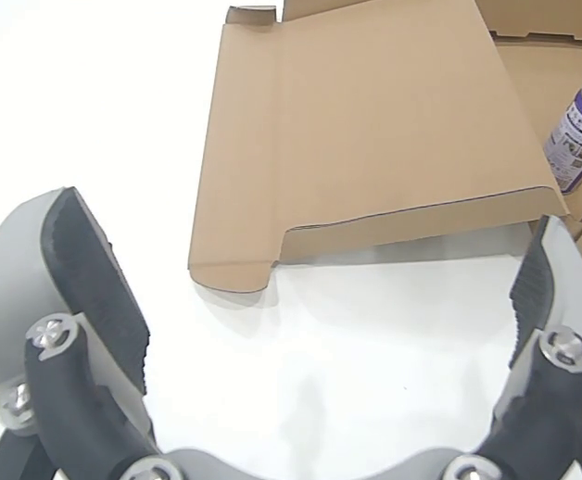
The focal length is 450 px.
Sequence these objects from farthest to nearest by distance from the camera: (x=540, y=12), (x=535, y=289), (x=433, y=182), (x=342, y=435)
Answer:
(x=540, y=12)
(x=433, y=182)
(x=342, y=435)
(x=535, y=289)

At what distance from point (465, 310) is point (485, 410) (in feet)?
0.218

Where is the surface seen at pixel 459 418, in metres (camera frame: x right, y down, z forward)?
(0.106, 0.112, 0.286)

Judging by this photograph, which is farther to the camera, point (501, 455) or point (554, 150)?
point (554, 150)

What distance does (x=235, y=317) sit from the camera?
1.049 feet

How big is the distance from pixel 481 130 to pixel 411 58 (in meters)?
0.108

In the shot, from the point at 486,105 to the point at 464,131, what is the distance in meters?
0.033

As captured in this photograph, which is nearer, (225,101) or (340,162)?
(340,162)

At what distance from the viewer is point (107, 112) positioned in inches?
16.45

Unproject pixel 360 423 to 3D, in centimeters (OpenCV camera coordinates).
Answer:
(4.3, 11.4, 28.5)

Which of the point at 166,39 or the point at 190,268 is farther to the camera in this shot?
the point at 166,39

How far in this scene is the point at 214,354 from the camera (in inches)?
12.08

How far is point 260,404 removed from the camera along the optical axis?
11.47 inches

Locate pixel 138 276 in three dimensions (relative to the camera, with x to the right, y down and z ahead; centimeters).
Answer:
(-11.2, 2.7, 33.5)

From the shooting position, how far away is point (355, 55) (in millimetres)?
416

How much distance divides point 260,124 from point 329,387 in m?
0.232

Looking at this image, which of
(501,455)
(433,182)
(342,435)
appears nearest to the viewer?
(501,455)

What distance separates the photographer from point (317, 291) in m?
0.329

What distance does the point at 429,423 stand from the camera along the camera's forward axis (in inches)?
11.22

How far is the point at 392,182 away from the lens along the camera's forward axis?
0.334m

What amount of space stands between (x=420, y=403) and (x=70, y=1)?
1.850 feet

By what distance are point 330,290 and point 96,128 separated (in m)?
0.264

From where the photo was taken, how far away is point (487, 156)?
0.322 m
